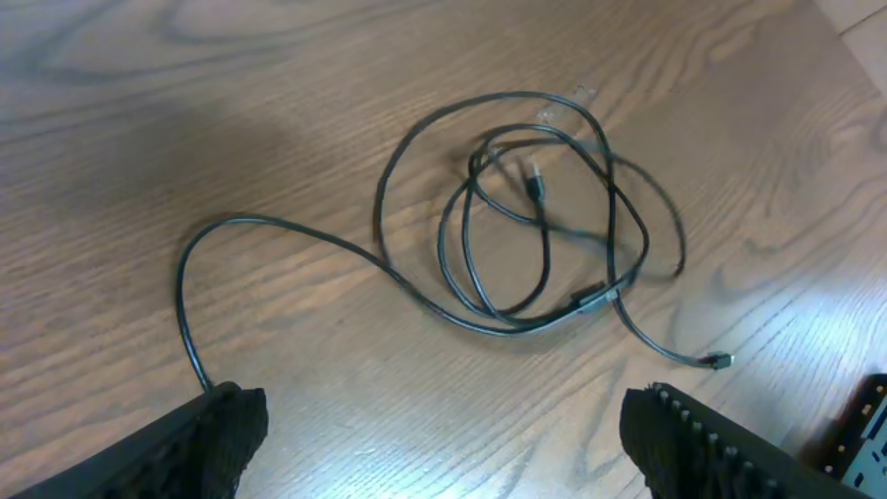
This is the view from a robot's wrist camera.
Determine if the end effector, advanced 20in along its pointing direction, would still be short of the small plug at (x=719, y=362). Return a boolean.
False
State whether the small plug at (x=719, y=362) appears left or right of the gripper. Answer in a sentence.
That's right.
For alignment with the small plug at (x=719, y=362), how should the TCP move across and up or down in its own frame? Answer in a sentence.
It's 10.2in to the right and 8.3in down in the gripper's frame.
